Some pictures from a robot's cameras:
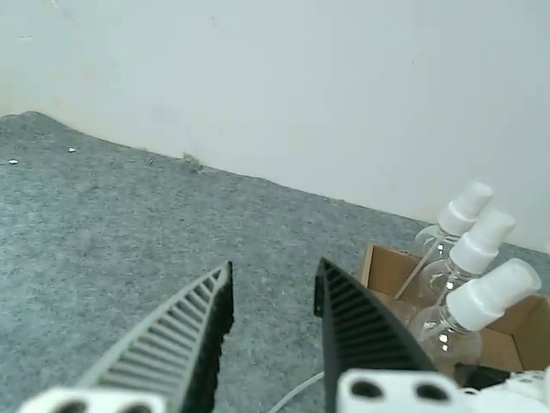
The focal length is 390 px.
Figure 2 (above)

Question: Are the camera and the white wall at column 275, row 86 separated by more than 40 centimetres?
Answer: Yes

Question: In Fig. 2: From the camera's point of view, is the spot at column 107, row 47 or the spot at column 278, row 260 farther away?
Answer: The spot at column 107, row 47

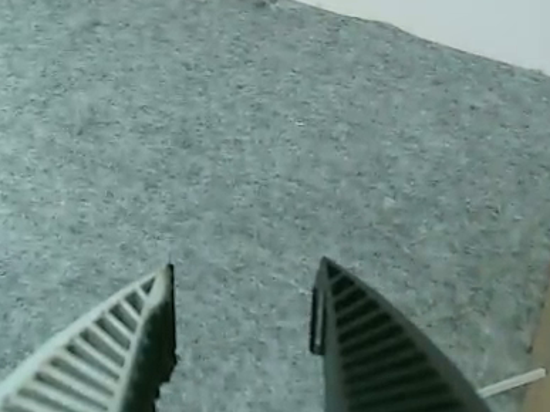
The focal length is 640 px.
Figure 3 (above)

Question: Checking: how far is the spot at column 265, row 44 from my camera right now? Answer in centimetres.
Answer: 37.1 centimetres

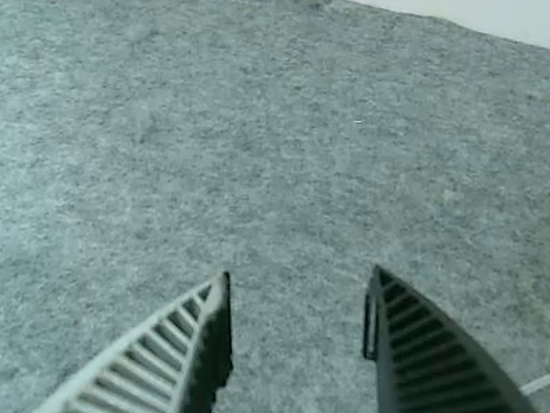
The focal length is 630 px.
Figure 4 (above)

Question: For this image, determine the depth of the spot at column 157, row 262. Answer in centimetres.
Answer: 29.0 centimetres

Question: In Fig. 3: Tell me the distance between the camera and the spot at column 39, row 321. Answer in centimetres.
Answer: 23.9 centimetres

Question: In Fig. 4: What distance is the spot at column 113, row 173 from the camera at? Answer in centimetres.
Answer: 32.6 centimetres

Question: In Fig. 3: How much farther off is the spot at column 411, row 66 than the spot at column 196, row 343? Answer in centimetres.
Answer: 13.1 centimetres

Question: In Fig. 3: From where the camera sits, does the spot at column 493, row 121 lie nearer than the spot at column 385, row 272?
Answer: No

